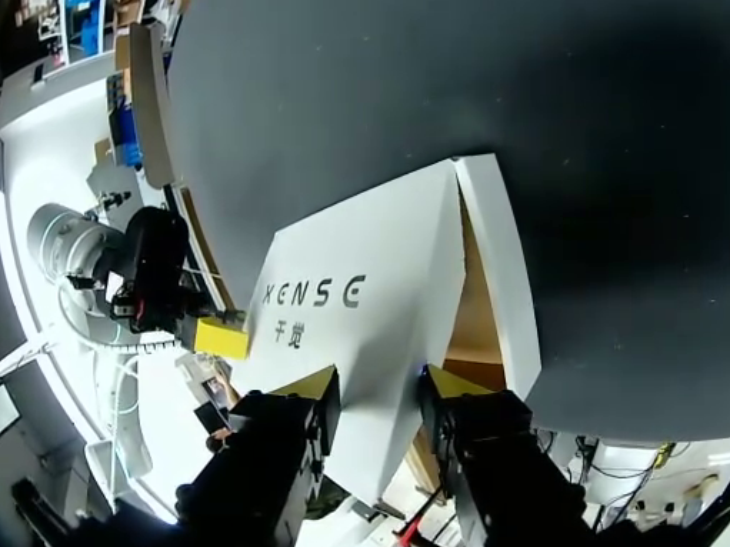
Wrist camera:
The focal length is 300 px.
Question: How far is the lid at pixel (352, 306) away from pixel (527, 383), in cm? Tell me briefly.
Answer: I'd say 11.2 cm.

Question: Of pixel (527, 383) and pixel (447, 296), which sits deeper in the scene? Tell me briefly.
Answer: That's pixel (527, 383).

Question: Estimate the distance between the camera and the lid at pixel (352, 306). Measure in cm. Tell me briefly.
Answer: It's 14.5 cm away.

